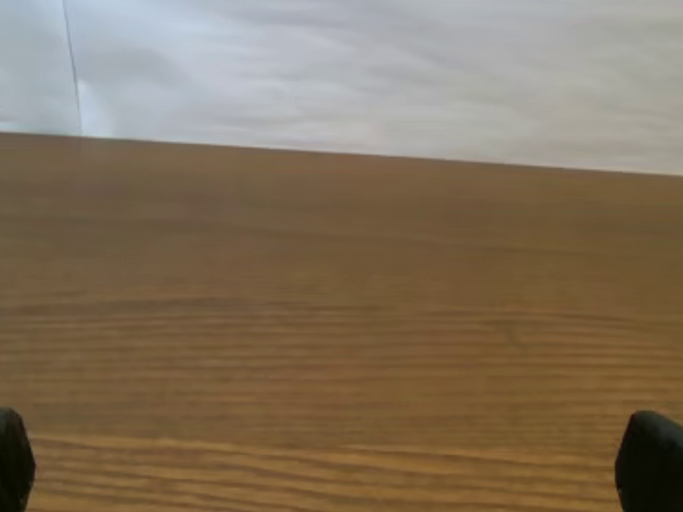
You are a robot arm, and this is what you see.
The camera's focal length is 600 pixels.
Quick one: depth of the point at (0, 315)?
A. 37.8 centimeters
B. 20.1 centimeters
C. 71.0 centimeters
Answer: A
I want the one farther from the camera, the wall at (477, 30) or the point at (621, 336).
A. the wall at (477, 30)
B. the point at (621, 336)
Answer: A
What's the distance from my viewpoint to the point at (497, 0)?
A. 92.0 centimeters
B. 56.0 centimeters
Answer: B
Who's farther from the camera here, the point at (382, 459) or the point at (179, 218)?
A. the point at (179, 218)
B. the point at (382, 459)
Answer: A
What's the distance from my viewpoint to the point at (455, 93)?
A. 60.9 centimeters
B. 27.9 centimeters
C. 12.8 centimeters
Answer: A
What depth does the camera see the point at (30, 76) at?
A. 123.6 centimeters
B. 58.3 centimeters
C. 27.5 centimeters
Answer: B
